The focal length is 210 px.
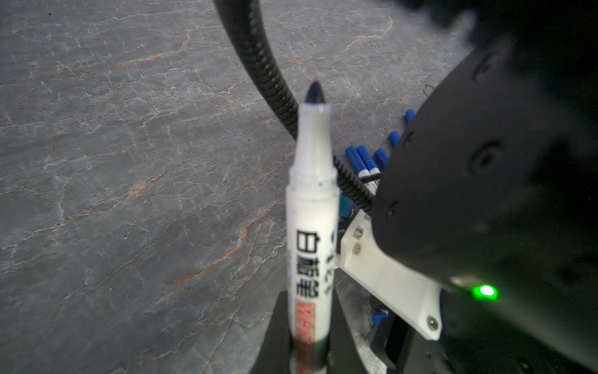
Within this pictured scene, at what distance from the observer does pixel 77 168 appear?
207mm

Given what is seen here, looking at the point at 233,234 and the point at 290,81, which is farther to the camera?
the point at 290,81

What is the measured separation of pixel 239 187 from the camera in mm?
232

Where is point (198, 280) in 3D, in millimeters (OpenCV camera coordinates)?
(-94, 82, 190)

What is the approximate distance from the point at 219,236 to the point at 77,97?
0.730 feet

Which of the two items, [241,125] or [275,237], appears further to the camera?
[241,125]

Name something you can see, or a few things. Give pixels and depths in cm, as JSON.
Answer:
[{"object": "uncapped pen", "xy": [310, 200], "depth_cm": 5.2}]

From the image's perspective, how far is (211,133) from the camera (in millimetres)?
252

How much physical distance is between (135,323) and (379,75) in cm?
42.7

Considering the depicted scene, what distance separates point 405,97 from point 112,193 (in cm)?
40.9

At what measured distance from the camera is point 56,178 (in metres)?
0.20

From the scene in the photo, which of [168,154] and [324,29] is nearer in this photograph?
[168,154]

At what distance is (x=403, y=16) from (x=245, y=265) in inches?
21.78

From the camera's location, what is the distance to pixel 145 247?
0.19 metres

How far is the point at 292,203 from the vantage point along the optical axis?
5.3 cm

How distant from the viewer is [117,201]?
203 millimetres

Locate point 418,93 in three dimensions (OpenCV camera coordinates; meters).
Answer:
(0.198, -0.145, 0.359)

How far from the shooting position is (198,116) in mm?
257
